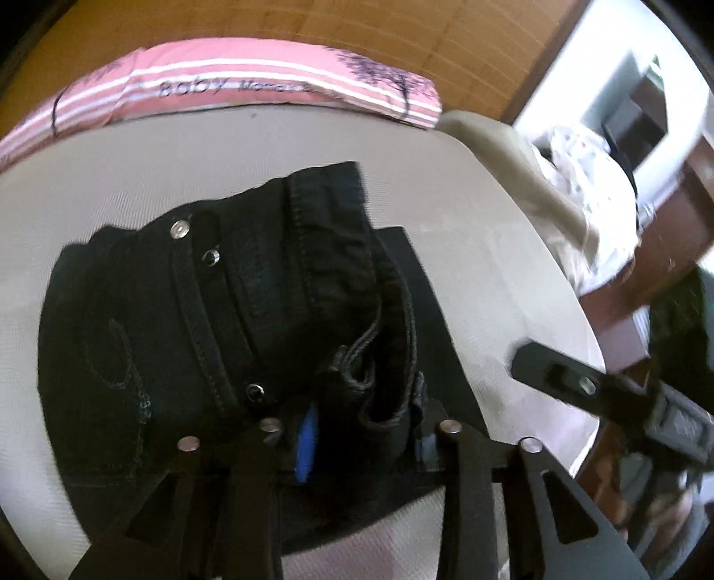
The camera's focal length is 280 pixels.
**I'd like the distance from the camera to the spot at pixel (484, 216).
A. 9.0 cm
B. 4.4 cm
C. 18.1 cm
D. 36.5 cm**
D. 36.5 cm

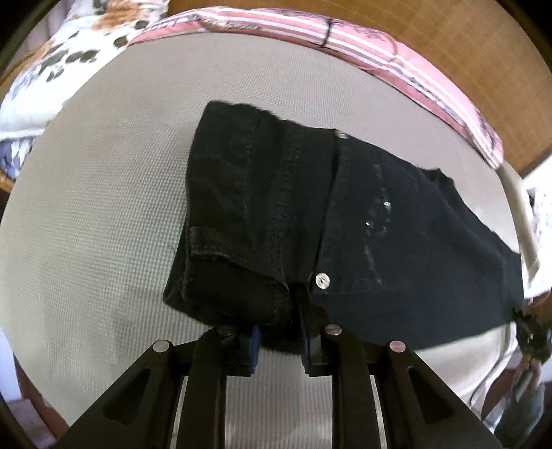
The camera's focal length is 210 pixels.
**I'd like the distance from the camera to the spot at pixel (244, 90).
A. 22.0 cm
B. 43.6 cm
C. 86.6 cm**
A. 22.0 cm

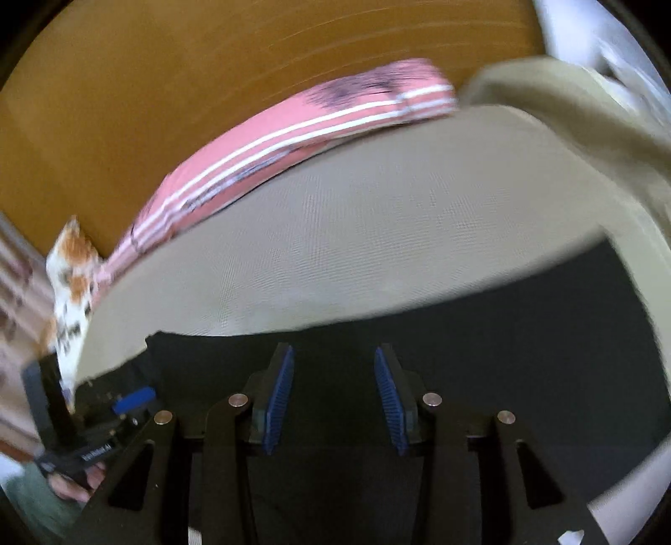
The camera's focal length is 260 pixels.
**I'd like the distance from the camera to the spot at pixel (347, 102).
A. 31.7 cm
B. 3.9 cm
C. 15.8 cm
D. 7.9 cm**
A. 31.7 cm

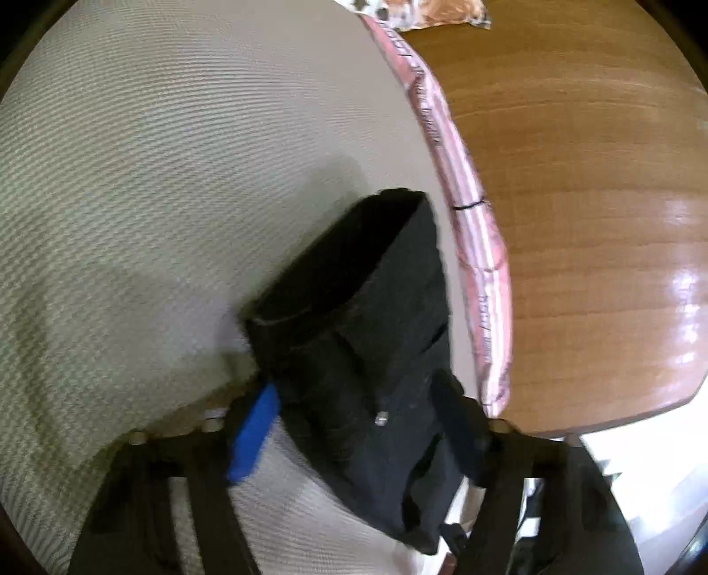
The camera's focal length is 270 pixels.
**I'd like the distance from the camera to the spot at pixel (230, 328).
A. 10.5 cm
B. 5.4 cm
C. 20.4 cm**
A. 10.5 cm

